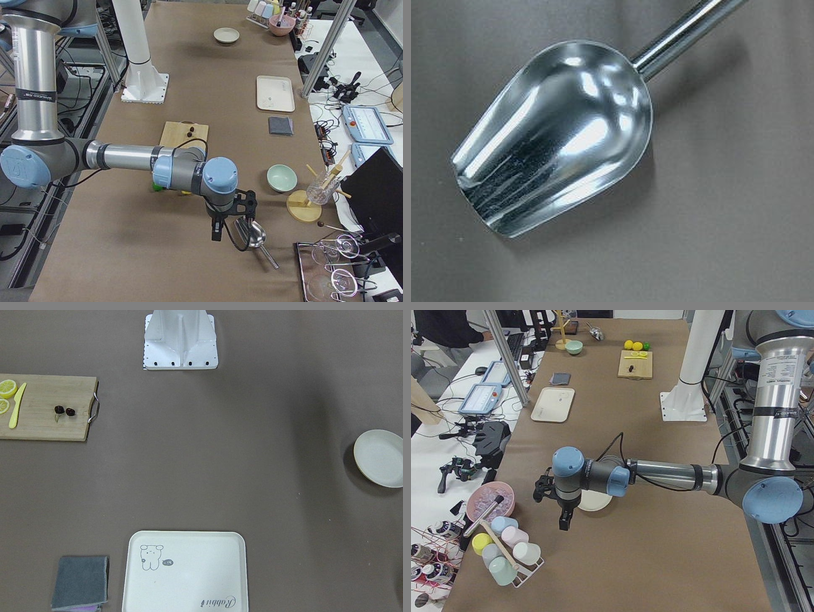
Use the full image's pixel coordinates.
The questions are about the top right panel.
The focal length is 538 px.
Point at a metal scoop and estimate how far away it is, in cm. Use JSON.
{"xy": [559, 152], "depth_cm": 35.9}
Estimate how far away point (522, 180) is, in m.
0.364
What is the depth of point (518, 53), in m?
0.384
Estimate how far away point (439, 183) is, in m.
0.380
